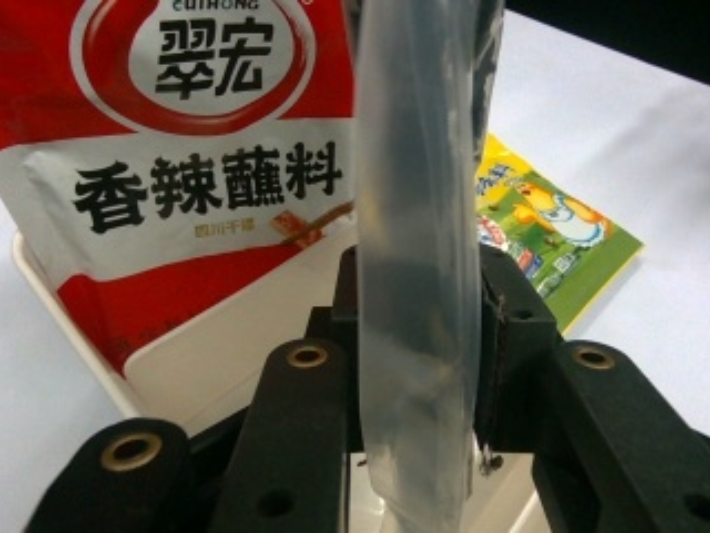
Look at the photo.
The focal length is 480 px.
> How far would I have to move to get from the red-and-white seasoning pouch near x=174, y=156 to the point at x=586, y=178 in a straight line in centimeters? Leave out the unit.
33.2
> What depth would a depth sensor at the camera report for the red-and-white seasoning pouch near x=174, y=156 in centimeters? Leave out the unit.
19.3
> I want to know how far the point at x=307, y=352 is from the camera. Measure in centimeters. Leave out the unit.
7.7
